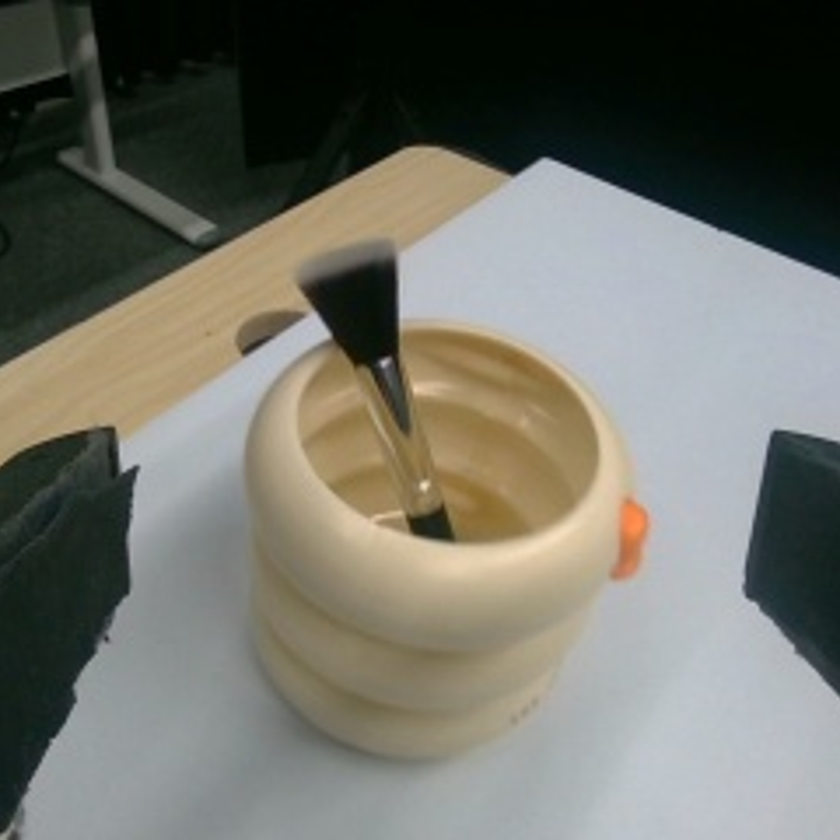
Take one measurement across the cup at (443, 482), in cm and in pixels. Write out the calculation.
Actual size: about 12.6 cm
Edges: (435, 322), (457, 752)
Apparent size = sqrt((457 - 435)^2 + (752 - 322)^2) = 431 px
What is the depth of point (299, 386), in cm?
20.2
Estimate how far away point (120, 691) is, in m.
0.240
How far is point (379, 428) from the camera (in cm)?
21.3
